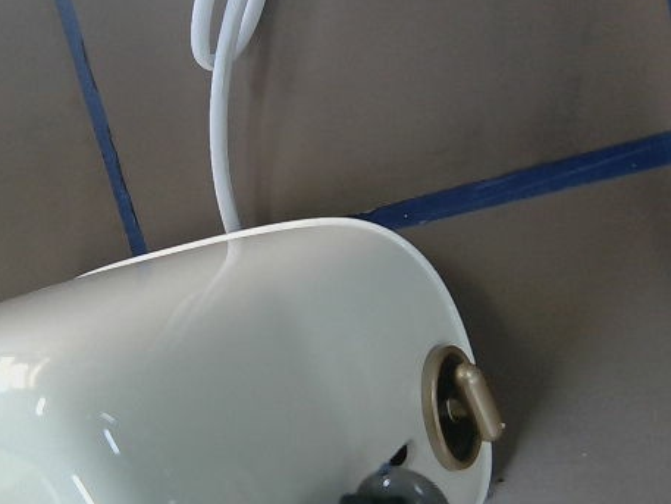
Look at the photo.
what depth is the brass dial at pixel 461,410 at ~8.3 inches.
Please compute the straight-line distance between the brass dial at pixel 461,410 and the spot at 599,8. ~5.1 inches.
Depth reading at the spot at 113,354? ~5.6 inches.
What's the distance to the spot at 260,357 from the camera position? ~6.3 inches.
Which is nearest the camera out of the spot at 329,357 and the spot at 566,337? The spot at 329,357.
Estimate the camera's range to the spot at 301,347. ~6.7 inches.
